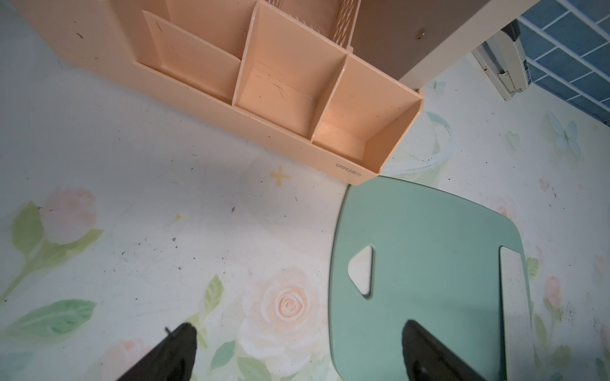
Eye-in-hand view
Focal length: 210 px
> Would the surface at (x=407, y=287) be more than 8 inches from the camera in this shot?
Yes.
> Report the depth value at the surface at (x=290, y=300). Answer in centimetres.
23.1
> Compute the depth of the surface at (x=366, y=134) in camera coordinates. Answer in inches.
10.5
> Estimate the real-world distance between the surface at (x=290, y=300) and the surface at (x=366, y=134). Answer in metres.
0.204
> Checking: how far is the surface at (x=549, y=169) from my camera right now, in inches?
17.0
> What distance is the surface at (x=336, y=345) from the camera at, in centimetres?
23.7
